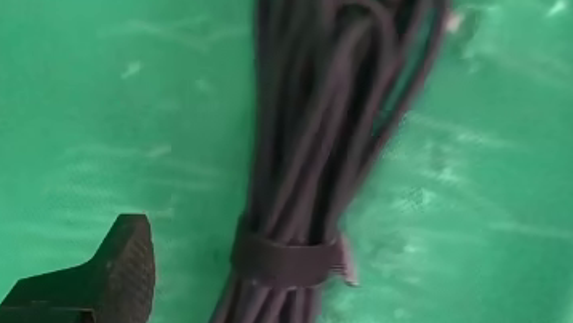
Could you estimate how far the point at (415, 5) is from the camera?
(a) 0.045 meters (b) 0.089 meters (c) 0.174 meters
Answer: c
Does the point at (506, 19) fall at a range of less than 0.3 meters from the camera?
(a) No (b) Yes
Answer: b
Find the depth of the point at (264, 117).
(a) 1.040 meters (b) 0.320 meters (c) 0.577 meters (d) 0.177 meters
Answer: d
